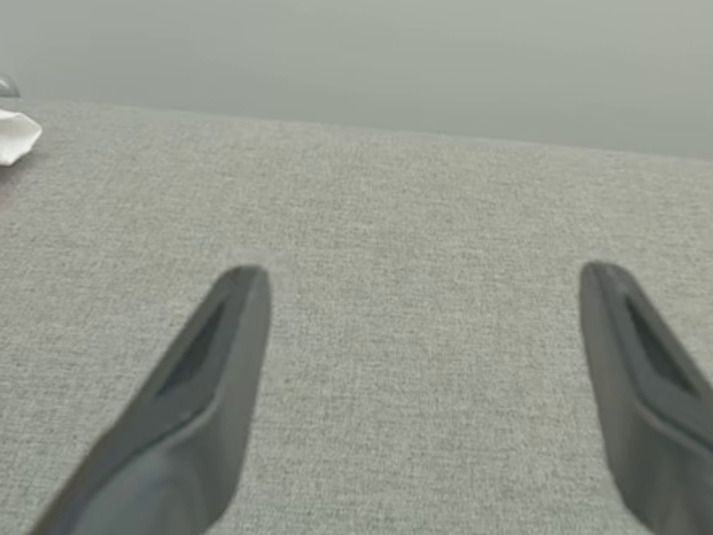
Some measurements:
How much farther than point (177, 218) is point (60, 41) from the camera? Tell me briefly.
Point (60, 41) is farther by 351 mm.
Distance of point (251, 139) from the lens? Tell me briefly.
Close to 434 mm.
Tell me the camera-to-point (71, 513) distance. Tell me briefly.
Close to 72 mm.
